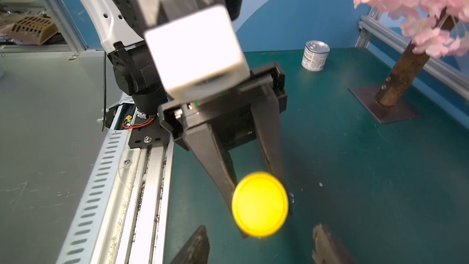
Input: For a two-finger grasp, how wide is the yellow lid near 260,202?
Output: Approx. 3.3 centimeters.
Input: From this vantage point, how far off is the yellow lid near 260,202?
Output: Approx. 10.7 centimeters.
